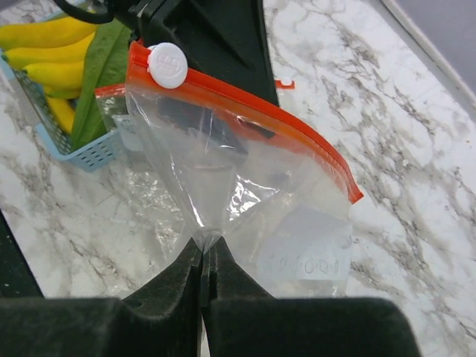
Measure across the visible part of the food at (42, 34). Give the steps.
Real size ~ 3.3 cm
Edge pixels: (41, 22), (45, 47)
Apparent size = sqrt((45 - 41)**2 + (47 - 22)**2) = 25 px
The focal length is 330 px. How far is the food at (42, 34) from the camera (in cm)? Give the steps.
Distance = focal length * real size / apparent size = 330 * 3.3 / 25 = 43.6 cm
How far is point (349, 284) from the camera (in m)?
0.458
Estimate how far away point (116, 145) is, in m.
0.448
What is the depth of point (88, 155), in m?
0.435
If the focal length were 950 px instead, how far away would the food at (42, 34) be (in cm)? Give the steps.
Distance = focal length * real size / apparent size = 950 * 3.3 / 25 = 125.4 cm
